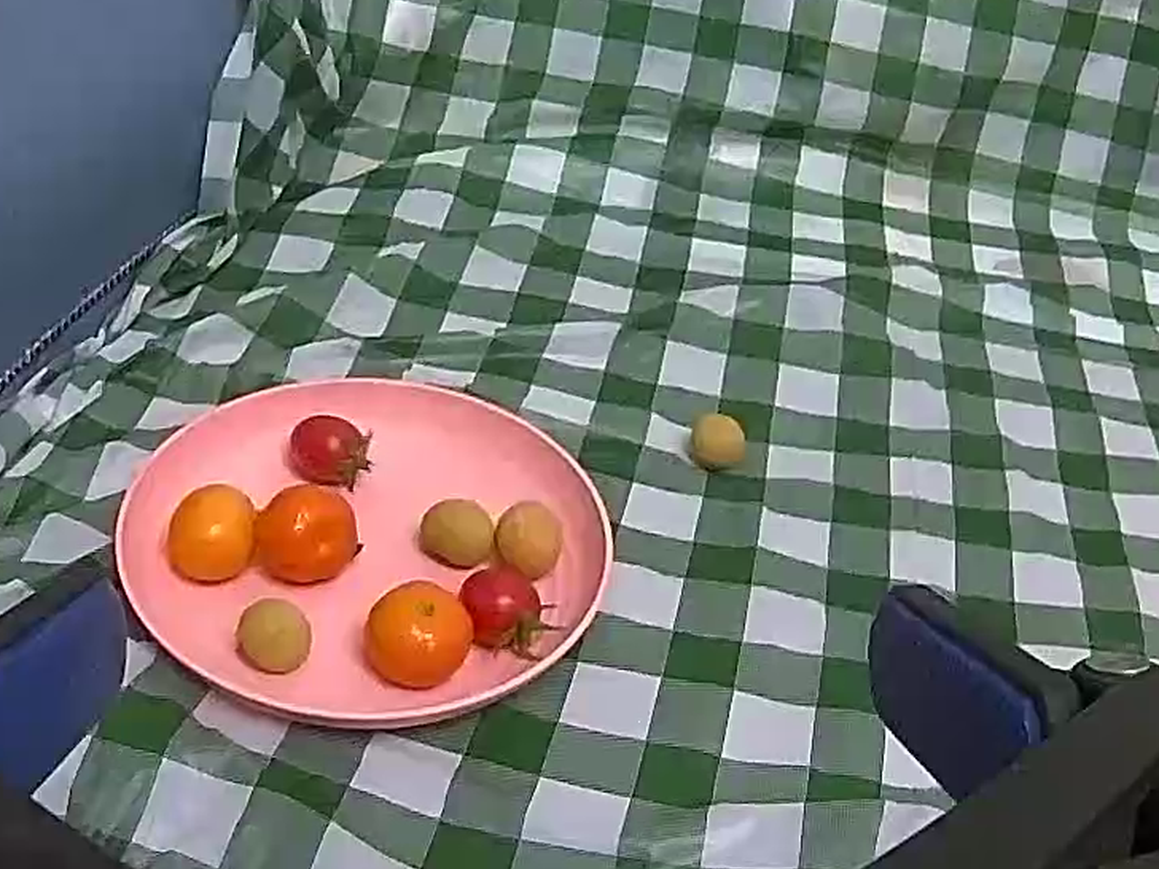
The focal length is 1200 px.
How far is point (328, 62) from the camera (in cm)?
77.4
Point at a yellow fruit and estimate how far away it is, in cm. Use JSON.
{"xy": [526, 535], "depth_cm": 48.4}
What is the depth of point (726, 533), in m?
0.529
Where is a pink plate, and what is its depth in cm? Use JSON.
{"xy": [437, 441], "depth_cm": 54.9}
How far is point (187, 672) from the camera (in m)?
0.418
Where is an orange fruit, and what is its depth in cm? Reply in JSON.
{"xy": [419, 635], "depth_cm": 42.6}
